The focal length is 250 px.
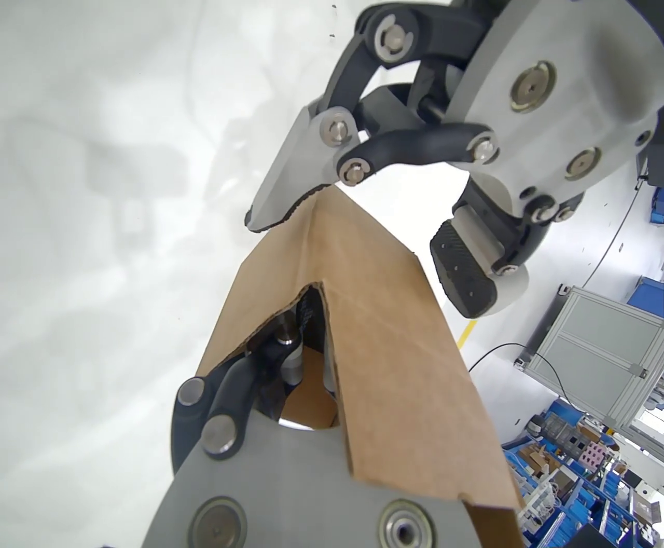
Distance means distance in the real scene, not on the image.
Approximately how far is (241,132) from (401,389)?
0.231 metres

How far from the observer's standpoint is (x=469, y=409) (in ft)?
0.236

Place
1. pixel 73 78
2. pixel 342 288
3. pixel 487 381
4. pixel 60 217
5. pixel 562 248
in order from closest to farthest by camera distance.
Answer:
pixel 342 288 < pixel 73 78 < pixel 60 217 < pixel 562 248 < pixel 487 381

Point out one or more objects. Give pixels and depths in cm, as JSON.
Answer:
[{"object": "carton", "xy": [384, 362], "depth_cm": 6.4}]

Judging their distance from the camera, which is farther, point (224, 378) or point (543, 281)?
point (543, 281)

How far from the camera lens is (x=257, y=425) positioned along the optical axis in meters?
0.063

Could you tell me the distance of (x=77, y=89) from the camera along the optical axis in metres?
0.167

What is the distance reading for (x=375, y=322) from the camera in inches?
2.81

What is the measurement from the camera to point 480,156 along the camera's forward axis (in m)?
0.067

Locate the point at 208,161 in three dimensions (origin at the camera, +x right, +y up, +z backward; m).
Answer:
(-0.095, 0.090, -0.215)

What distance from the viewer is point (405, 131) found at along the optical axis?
71 millimetres

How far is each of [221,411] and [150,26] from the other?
0.846 ft

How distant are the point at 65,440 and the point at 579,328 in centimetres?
333.0

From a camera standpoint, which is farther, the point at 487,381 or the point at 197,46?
the point at 487,381

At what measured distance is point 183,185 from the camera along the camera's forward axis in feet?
0.704

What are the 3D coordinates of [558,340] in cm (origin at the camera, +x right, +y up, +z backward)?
(234.1, -72.1, -221.5)

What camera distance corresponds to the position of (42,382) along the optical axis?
0.731 ft

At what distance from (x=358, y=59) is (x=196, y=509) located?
11.2 cm
